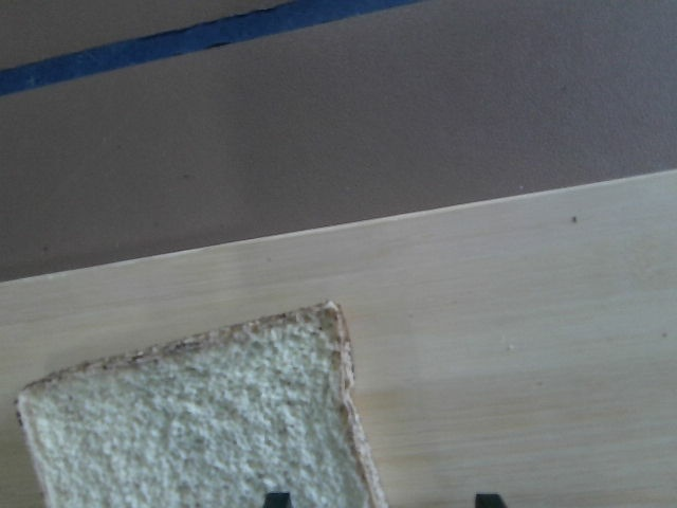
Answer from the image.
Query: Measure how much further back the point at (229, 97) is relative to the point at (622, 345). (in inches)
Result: 1.2 inches
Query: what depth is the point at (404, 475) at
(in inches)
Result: 6.2 inches
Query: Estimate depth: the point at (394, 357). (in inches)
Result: 6.2 inches
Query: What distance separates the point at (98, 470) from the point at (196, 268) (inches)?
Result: 2.9 inches
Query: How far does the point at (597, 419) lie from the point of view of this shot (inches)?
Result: 5.9 inches
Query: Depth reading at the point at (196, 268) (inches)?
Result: 6.6 inches
